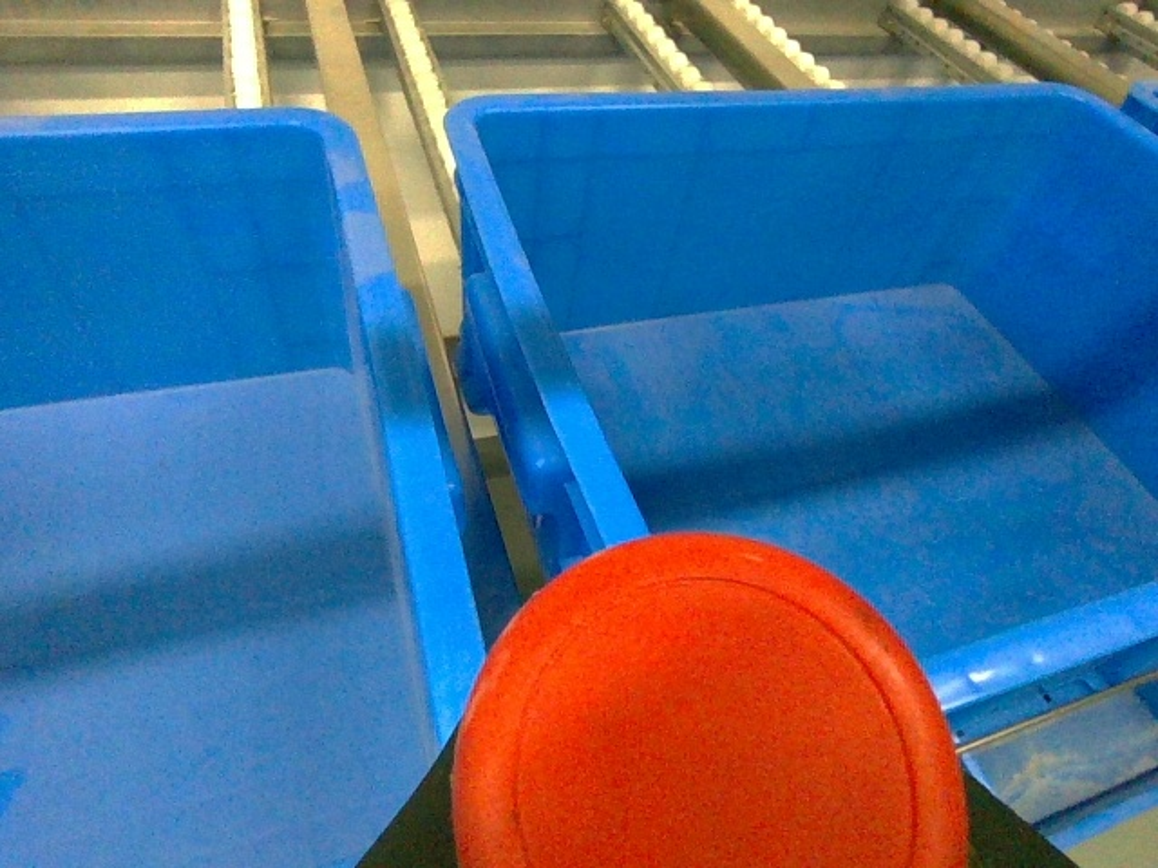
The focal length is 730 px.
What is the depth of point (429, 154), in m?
0.689
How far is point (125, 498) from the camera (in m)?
0.376
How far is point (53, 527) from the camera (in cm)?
36.2
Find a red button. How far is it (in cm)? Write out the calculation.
Position in the image: (706, 715)
Endpoints: (471, 700), (938, 700)
Size in pixels = 938 − 471 = 467 px
True size ≈ 4.3 cm
Depth = focal length × true size ÷ size in pixels = 730 × 4.3 ÷ 467 = 6.7 cm
